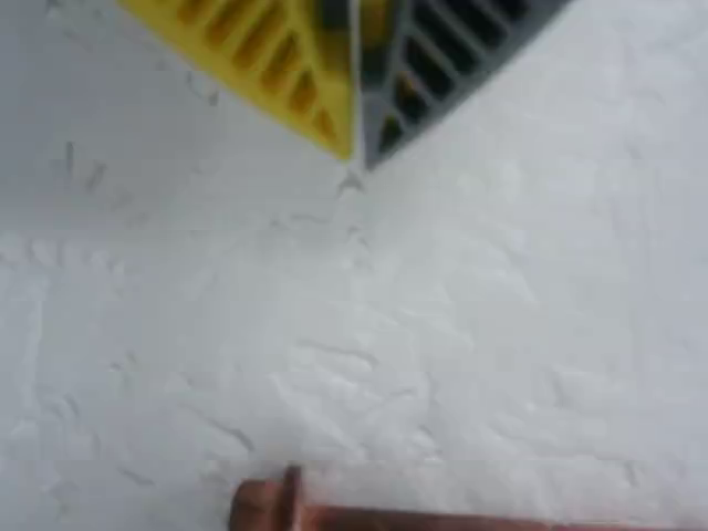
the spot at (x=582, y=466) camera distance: 13.1 centimetres.
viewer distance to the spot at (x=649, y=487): 13.1 centimetres.
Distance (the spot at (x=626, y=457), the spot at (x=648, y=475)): 0.7 centimetres.
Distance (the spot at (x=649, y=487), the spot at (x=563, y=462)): 2.4 centimetres.
